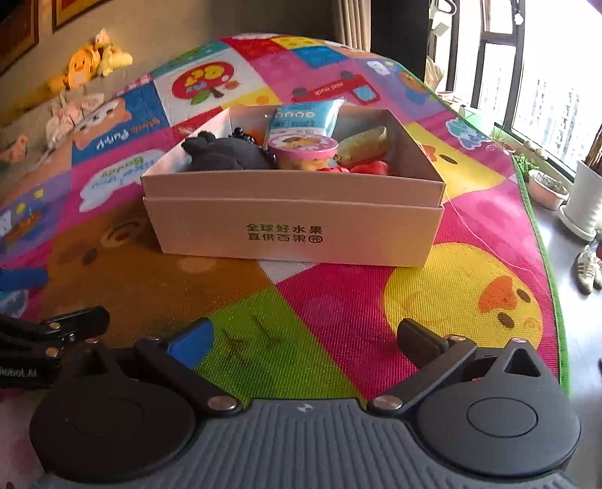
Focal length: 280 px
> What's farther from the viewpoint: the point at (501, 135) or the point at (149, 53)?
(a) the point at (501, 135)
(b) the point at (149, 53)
(a) the point at (501, 135)
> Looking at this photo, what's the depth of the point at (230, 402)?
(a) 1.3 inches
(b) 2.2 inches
(b) 2.2 inches
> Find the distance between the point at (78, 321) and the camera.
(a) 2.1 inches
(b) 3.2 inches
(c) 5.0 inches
(c) 5.0 inches
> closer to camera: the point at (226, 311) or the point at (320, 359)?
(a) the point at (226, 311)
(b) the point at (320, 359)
(b) the point at (320, 359)
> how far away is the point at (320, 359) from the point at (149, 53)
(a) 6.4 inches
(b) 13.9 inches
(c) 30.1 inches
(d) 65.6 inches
(d) 65.6 inches
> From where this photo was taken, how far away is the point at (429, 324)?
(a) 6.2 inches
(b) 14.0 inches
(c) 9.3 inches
(a) 6.2 inches
